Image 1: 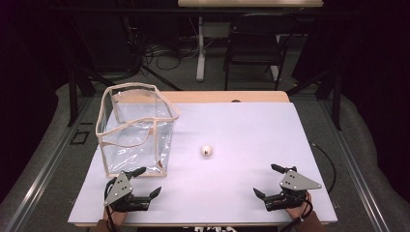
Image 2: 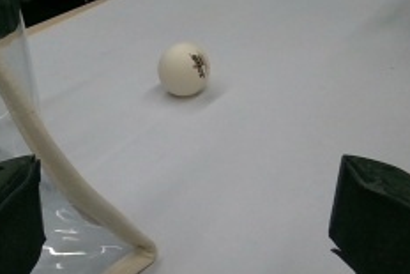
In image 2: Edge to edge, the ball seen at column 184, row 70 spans 3.9 cm.
